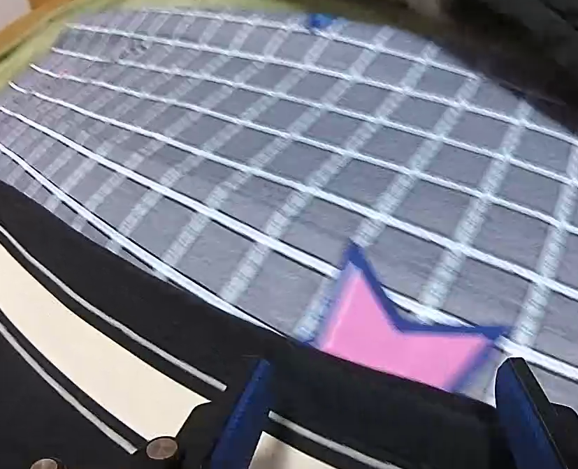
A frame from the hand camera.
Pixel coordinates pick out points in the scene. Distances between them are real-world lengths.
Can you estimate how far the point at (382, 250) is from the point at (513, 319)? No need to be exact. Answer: About 67mm, straight-line.
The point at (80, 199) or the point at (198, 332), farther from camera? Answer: The point at (80, 199) is more distant.
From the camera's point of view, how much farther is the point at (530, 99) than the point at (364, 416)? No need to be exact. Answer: Estimated 123mm.
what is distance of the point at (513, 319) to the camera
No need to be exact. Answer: Around 159mm.
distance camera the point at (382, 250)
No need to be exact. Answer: About 196mm from the camera.
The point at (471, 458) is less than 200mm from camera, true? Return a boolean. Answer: true
